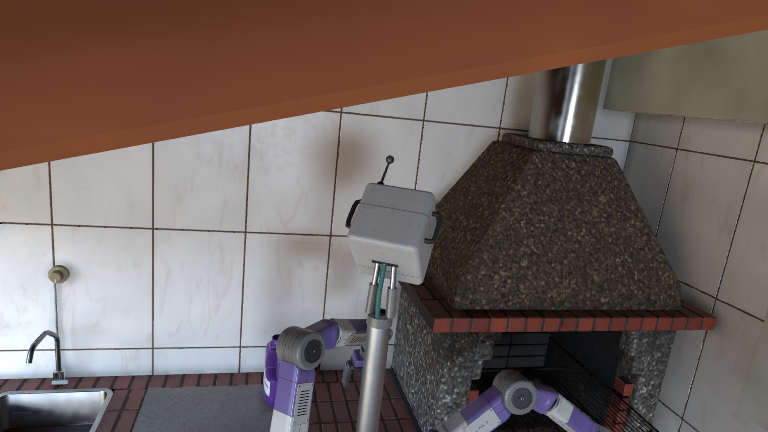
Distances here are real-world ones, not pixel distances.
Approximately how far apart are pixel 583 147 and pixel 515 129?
41.4 cm

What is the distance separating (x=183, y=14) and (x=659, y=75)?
7.056 feet

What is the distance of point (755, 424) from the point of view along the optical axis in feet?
5.460

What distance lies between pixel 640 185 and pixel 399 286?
114.6 centimetres

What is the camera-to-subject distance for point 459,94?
6.727 feet

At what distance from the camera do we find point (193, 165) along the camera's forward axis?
6.185ft

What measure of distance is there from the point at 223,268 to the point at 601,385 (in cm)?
156.5

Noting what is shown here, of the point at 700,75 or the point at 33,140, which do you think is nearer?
the point at 33,140

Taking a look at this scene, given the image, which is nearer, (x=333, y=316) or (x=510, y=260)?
(x=510, y=260)

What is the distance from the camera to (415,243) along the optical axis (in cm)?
101.1

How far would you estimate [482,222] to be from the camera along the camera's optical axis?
67.81 inches

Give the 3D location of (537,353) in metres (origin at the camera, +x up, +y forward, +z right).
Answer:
(-0.652, 2.395, 0.728)

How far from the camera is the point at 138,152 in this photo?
183.1 centimetres

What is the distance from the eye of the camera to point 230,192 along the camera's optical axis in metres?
1.941

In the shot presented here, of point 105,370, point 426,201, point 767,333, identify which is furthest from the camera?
point 105,370

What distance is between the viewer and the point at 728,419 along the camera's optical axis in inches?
69.21

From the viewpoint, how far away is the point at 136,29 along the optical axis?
0.352ft

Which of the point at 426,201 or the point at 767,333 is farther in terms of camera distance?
the point at 767,333

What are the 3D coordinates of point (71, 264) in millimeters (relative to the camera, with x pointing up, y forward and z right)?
(-180, 1875, -1161)

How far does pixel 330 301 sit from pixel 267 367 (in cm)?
37.5

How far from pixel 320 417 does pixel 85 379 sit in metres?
0.936

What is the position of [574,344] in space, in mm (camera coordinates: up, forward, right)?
(-565, 2220, 838)

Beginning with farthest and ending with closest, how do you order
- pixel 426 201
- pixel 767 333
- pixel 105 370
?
pixel 105 370 > pixel 767 333 > pixel 426 201
